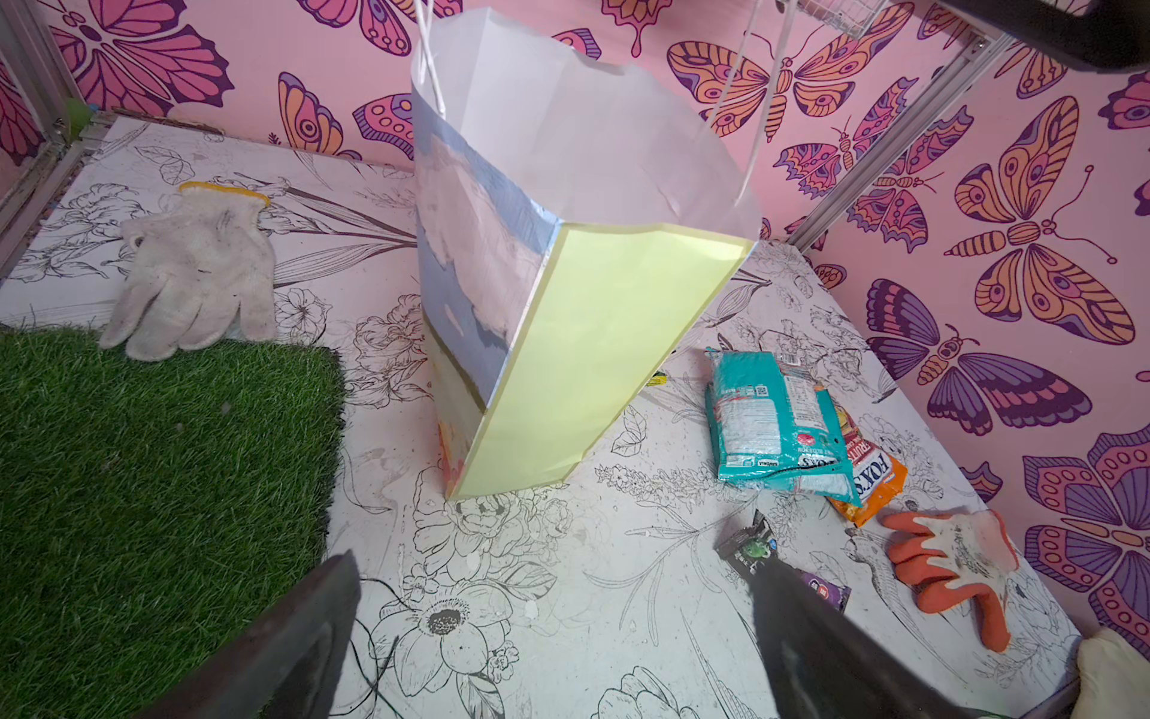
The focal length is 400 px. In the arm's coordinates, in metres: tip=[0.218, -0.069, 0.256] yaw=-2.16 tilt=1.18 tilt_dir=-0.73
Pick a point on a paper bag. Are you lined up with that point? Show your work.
Paper bag: at (592, 348)
Spot straight below the gripper: (428, 668)
Gap right in the image ≈ 0.046 m
Gap up in the image ≈ 0.123 m
Image right, in the arm's axes = (cos(yaw), sin(yaw)) = (cos(-2.16), sin(-2.16)) = (-0.556, -0.831)
Image up, in the arm's axes = (-sin(yaw), cos(yaw)) = (0.831, -0.556)
Move = gap right × image right + gap up × image up = 0.046 × (-0.556, -0.831) + 0.123 × (0.831, -0.556) = (0.077, -0.107) m
Goal = tip + move = (0.218, -0.069) + (0.077, -0.107) = (0.295, -0.176) m
Length of the move = √(0.077² + (-0.107)²) = 0.132 m
Lined up (within 0.02 m)? 0.132 ≥ 0.02, so no
